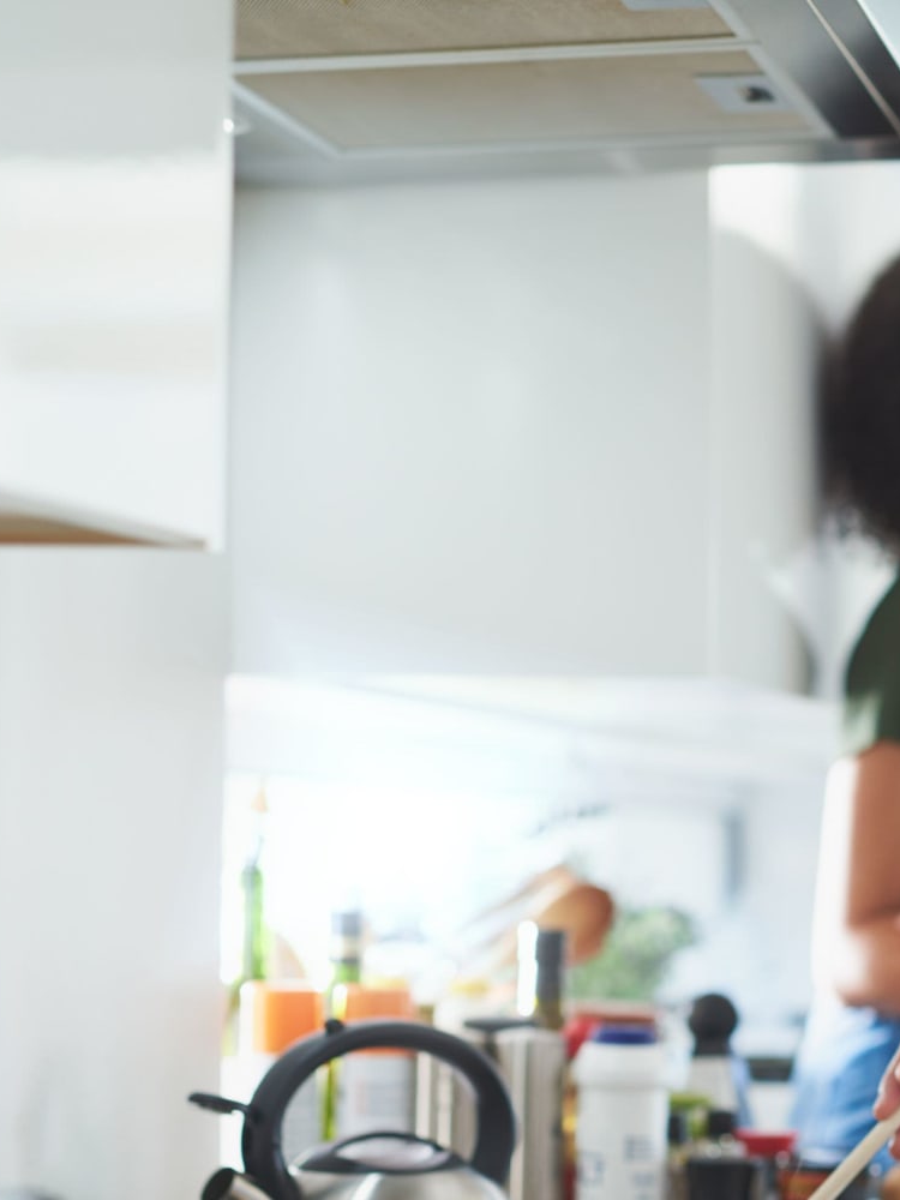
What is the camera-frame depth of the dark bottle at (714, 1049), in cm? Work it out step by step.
Opposite edges: (710, 992), (721, 1109)
Actual size across the view: about 9.3 cm
Size in pixels = sqrt((721 - 710)^2 + (1109 - 992)^2) = 118 px
Focal length: about 2050 px
Distance from the camera = focal length * actual size / size in pixels = 2050 * 9.3 / 118 = 161.6 cm
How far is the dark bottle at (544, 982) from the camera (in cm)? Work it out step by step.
Opposite edges: (542, 926), (539, 1026)
Actual size across the view: about 7.9 cm
Size in pixels = sqrt((542 - 539)^2 + (1026 - 926)^2) = 100 px
Distance from the camera = focal length * actual size / size in pixels = 2050 * 7.9 / 100 = 161.9 cm
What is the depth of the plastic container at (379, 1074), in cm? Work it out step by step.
Opposite edges: (374, 985), (374, 1131)
Actual size across the view: about 10.8 cm
Size in pixels = 1131 - 985 = 146 px
Distance from the camera = focal length * actual size / size in pixels = 2050 * 10.8 / 146 = 151.6 cm
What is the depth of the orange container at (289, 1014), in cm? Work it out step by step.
Opposite edges: (247, 1018), (323, 1018)
Actual size across the view: about 5.9 cm
Size in pixels = 323 - 247 = 76 px
Distance from the camera = focal length * actual size / size in pixels = 2050 * 5.9 / 76 = 159.1 cm
